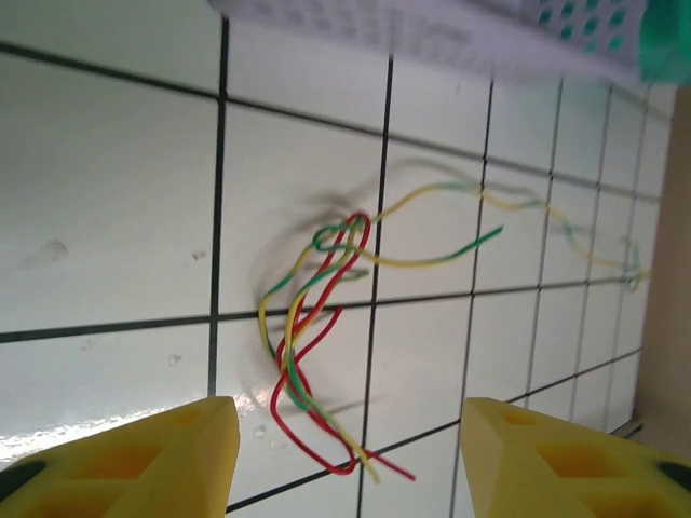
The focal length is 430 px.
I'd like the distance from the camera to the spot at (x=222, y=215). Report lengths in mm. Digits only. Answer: 196
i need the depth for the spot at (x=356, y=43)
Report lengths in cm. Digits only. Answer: 22.0
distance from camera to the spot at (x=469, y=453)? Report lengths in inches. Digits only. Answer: 3.6
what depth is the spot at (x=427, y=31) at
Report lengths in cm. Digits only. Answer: 19.1
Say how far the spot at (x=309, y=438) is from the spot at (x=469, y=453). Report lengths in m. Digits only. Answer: 0.169
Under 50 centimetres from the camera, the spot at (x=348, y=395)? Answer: yep
